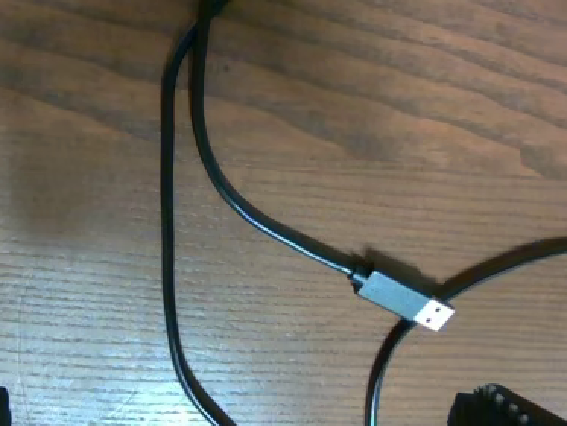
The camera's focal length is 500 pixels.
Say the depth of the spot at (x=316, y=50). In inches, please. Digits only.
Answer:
7.5
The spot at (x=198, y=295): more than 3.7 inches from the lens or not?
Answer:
Yes.
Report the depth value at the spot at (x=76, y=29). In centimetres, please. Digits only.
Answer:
16.4
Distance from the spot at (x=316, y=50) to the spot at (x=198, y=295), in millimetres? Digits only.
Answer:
102
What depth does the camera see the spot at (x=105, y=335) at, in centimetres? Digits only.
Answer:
17.6
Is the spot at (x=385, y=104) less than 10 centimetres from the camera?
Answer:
No.
